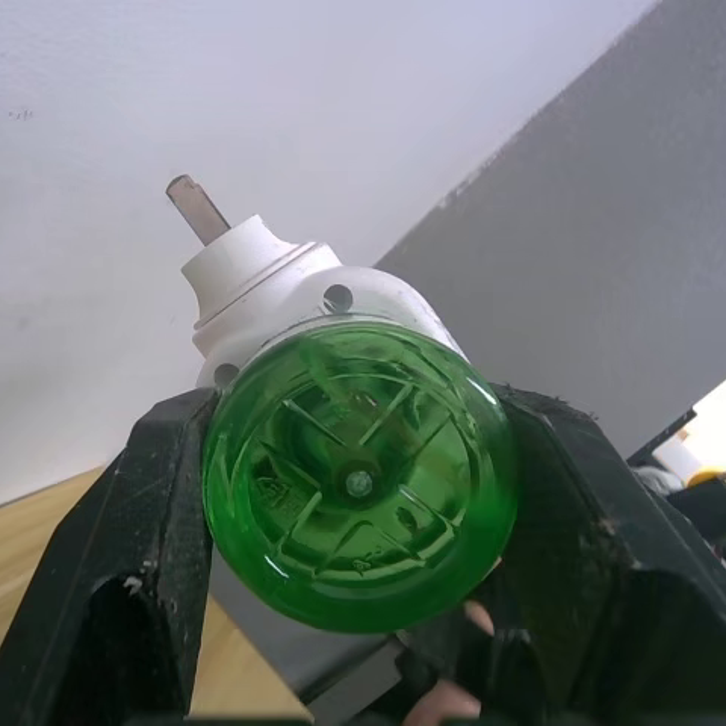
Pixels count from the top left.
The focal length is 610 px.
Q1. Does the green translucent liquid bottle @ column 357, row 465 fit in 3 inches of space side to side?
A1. yes

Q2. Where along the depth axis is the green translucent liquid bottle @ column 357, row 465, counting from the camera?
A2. Looks like 8.4 centimeters.

